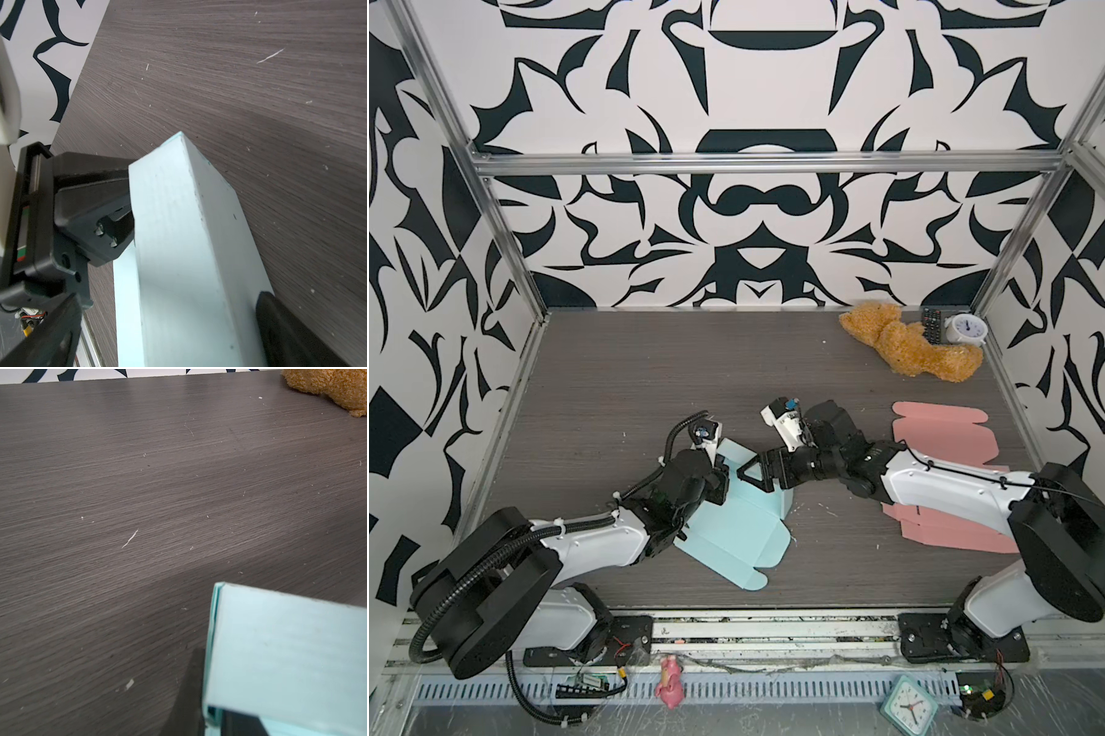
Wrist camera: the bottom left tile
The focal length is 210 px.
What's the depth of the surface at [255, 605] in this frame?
0.074m
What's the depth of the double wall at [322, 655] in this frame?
0.061m
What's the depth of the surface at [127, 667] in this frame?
0.160m
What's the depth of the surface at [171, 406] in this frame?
0.338m
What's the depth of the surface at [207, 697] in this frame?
0.061m
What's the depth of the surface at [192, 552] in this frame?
0.204m
